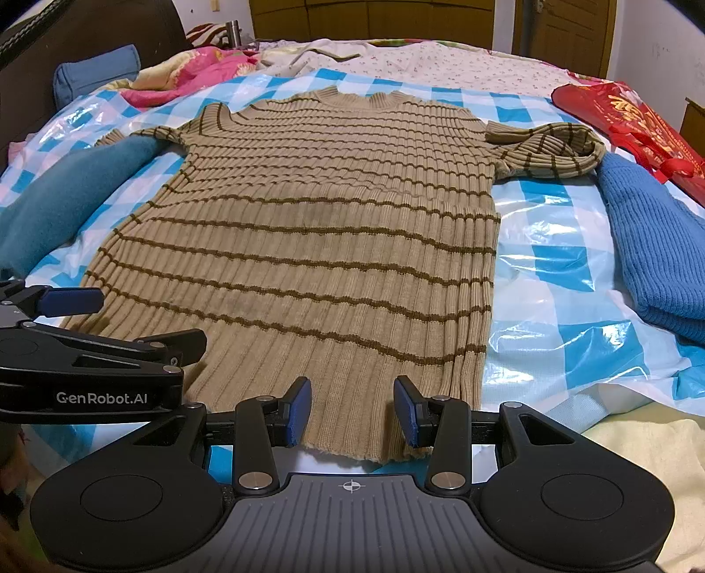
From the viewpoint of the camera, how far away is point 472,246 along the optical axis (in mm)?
227

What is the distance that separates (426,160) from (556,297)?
205mm

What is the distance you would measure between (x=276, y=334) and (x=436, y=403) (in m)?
0.125

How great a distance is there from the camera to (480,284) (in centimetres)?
21.3

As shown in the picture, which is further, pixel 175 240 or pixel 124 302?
pixel 175 240

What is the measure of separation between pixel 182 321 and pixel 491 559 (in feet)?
0.748

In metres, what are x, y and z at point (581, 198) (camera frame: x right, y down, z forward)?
(0.252, -0.117, 0.283)

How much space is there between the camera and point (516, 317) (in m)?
0.195

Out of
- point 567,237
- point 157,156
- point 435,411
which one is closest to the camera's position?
point 435,411

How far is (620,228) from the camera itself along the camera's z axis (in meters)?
0.235

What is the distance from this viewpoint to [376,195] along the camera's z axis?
24.1 cm

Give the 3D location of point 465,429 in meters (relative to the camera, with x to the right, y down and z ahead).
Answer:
(0.029, 0.032, 0.077)

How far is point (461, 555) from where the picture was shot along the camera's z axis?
0.120 ft

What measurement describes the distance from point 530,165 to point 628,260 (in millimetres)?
157

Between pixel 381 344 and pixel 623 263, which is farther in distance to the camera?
pixel 623 263

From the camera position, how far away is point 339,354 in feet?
0.608

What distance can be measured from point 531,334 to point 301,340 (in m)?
0.144

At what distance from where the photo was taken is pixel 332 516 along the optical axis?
4.9cm

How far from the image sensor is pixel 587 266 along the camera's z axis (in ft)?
0.779

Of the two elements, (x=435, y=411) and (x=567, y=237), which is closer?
(x=435, y=411)

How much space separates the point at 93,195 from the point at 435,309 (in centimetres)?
45.6

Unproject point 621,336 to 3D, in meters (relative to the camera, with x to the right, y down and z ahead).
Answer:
(0.173, 0.021, 0.159)

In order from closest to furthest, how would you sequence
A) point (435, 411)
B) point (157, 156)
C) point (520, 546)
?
point (520, 546) → point (435, 411) → point (157, 156)
